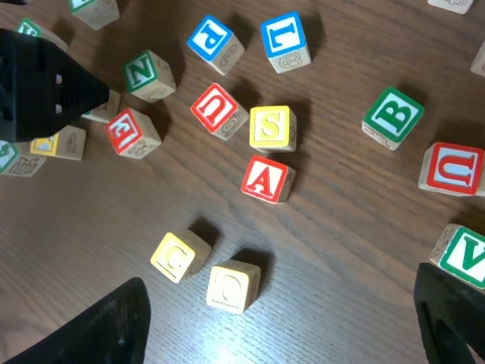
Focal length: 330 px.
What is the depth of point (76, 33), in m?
0.33
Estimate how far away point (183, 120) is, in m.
0.29
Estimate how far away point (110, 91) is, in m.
0.30
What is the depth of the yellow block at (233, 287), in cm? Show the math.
Actual span ≈ 3.7 cm
Opposite edges: (229, 311), (238, 261)
Span in the image = sqrt((238 - 229)^2 + (311 - 261)^2) = 51 px
Distance from the camera = focal length * actual span / span in the image = 330 * 3.7 / 51 = 23.9 cm
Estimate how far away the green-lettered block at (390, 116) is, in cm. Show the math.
Actual span ≈ 3.0 cm
Opposite edges: (373, 105), (410, 131)
Span in the image = sqrt((410 - 373)^2 + (131 - 105)^2) = 45 px
Distance from the camera = focal length * actual span / span in the image = 330 * 3.0 / 45 = 22.0 cm
